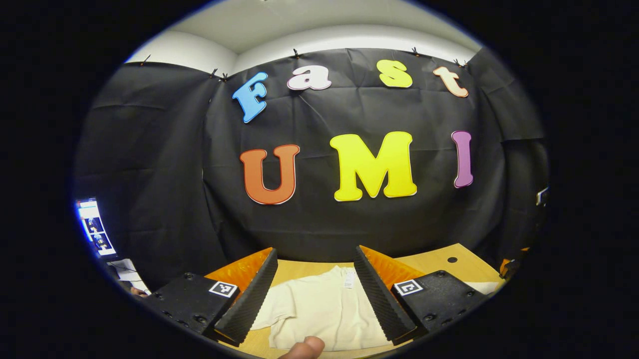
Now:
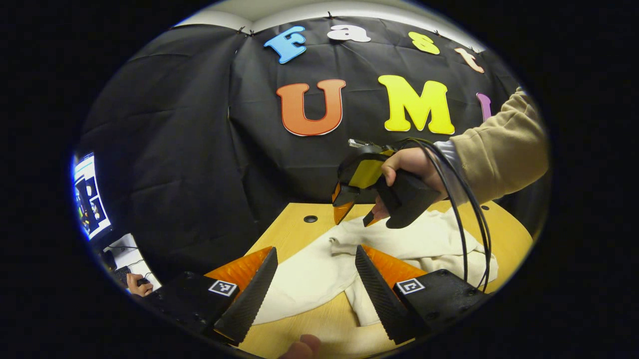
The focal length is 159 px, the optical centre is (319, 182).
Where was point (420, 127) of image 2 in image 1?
[374, 194]
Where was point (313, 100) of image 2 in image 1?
[270, 168]
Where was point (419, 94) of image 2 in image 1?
[375, 154]
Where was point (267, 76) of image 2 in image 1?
[233, 136]
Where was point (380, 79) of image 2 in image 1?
[332, 141]
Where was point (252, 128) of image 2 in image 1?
[221, 192]
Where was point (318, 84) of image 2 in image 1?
[275, 150]
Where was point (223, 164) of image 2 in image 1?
[201, 219]
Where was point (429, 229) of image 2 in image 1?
hidden
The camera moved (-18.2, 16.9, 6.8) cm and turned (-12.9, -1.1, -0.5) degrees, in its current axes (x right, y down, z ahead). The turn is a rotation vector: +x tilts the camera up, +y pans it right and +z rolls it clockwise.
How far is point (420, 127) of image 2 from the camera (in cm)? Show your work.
Same point in image 1: (374, 194)
Lens distortion: too large to triangulate
Depth by eye ≈ 51.3 cm
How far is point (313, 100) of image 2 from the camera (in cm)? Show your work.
Same point in image 1: (270, 168)
Lens distortion: too large to triangulate
Depth by eye ≈ 59.2 cm
